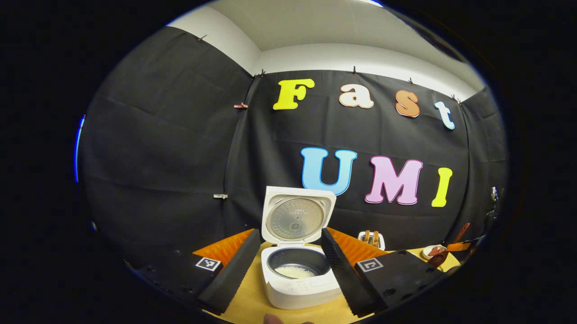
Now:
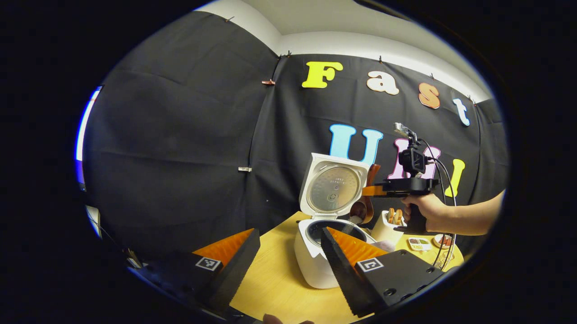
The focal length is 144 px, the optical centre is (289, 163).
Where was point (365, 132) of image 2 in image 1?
[337, 153]
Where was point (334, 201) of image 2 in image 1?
[298, 230]
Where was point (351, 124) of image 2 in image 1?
[323, 146]
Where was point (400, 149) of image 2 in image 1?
[377, 167]
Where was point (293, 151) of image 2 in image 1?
[266, 178]
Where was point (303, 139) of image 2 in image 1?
[275, 165]
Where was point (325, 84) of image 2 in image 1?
[296, 105]
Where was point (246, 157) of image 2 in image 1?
[221, 184]
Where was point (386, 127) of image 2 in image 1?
[360, 145]
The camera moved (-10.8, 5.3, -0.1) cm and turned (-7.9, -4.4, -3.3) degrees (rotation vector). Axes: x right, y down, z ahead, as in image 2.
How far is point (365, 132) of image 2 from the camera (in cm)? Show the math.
Same point in image 1: (337, 153)
Lens distortion: too large to triangulate
Estimated depth: about 77.3 cm
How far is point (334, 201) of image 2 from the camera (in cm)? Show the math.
Same point in image 1: (298, 230)
Lens distortion: too large to triangulate
Estimated depth: about 48.7 cm
